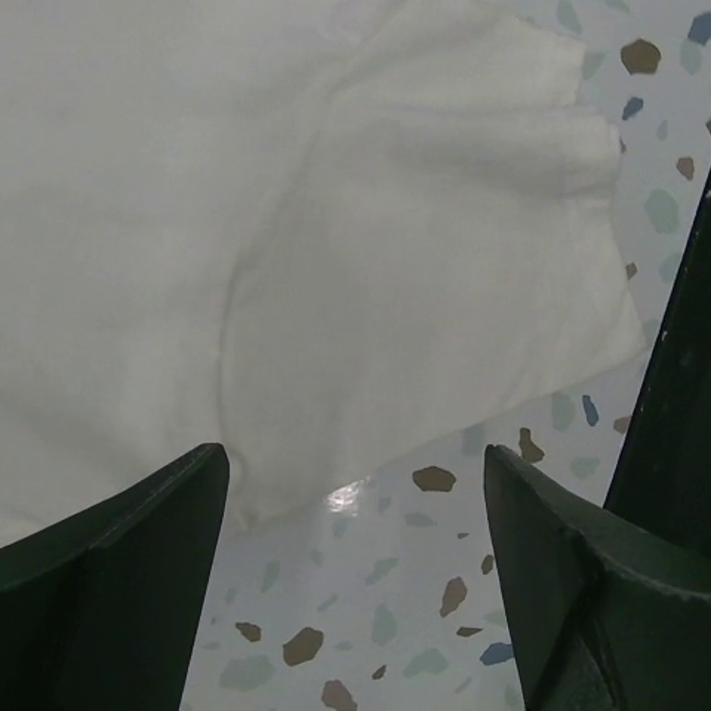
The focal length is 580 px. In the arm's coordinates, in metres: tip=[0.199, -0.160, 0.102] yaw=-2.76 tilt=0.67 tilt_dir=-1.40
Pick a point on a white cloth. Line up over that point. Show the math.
White cloth: pixel (114, 156)
Where the gripper would land: (324, 375)
Error right in the picture ≈ -0.076 m
Error up in the picture ≈ 0.085 m
Picture right, in the arm's axes = (cos(yaw), sin(yaw)) = (cos(-2.76), sin(-2.76)) = (-0.928, -0.372)
Picture up, in the arm's axes = (-sin(yaw), cos(yaw)) = (0.372, -0.928)
Move = error right × picture right + error up × picture up = -0.076 × (-0.928, -0.372) + 0.085 × (0.372, -0.928) = (0.102, -0.051) m
New position = tip + move = (0.199, -0.160) + (0.102, -0.051) = (0.301, -0.211) m
Length of the move = √(0.102² + (-0.051)²) = 0.114 m
Already lined up (within 0.02 m)? 0.114 ≥ 0.02, so no
